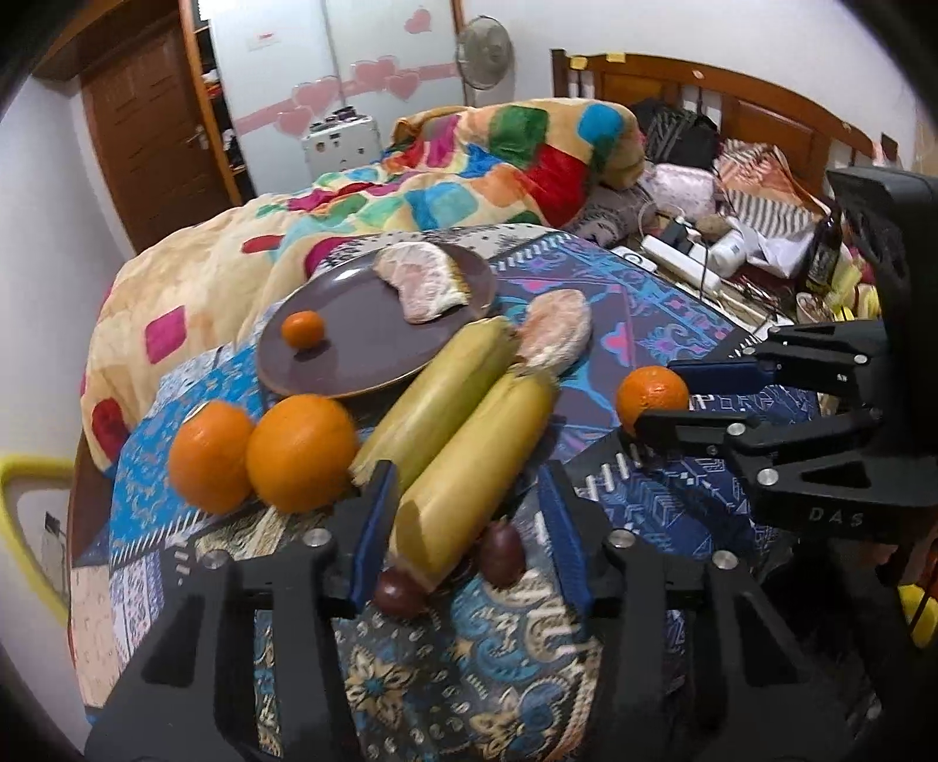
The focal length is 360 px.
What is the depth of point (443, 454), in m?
0.150
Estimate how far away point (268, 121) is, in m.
1.305
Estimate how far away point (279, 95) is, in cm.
124.3
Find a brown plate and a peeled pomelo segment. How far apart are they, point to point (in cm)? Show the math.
Brown plate: pixel (373, 347), depth ≈ 24.9 cm
Peeled pomelo segment: pixel (421, 271), depth ≈ 27.2 cm
Gap across the image ≈ 6.9 cm
Depth gap = 27.2 - 24.9 = 2.3 cm
Distance = sqrt(gap across the image^2 + depth gap^2) = sqrt(6.9^2 + 2.3^2) = 7.3 cm
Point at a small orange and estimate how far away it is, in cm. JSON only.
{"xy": [656, 387], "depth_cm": 14.5}
